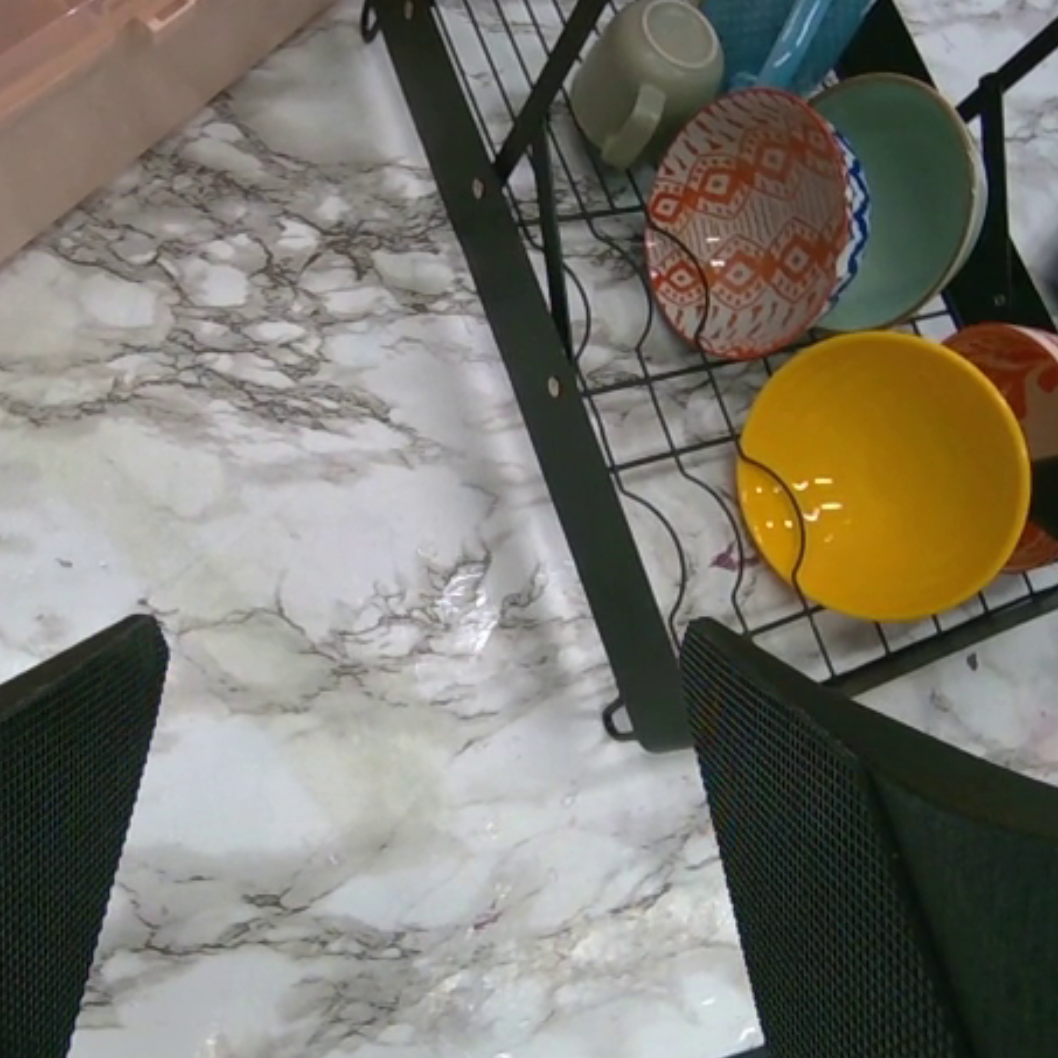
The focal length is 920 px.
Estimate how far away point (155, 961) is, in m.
0.33
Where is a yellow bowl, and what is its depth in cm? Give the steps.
Position in the image: (900, 447)
Edges: (739, 477), (1028, 477)
Size in the image = 1028 − 739 = 289 px
Actual size ≈ 12.4 cm
Distance = focal length × actual size ÷ size in the image = 920 × 12.4 ÷ 289 = 39.5 cm
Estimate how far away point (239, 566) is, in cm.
37.3
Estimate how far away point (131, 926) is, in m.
0.33
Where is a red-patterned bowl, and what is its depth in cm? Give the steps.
Position in the image: (748, 209)
Edges: (747, 89), (747, 358)
Size in the image = 358 − 89 = 269 px
Actual size ≈ 11.8 cm
Distance = focal length × actual size ÷ size in the image = 920 × 11.8 ÷ 269 = 40.4 cm
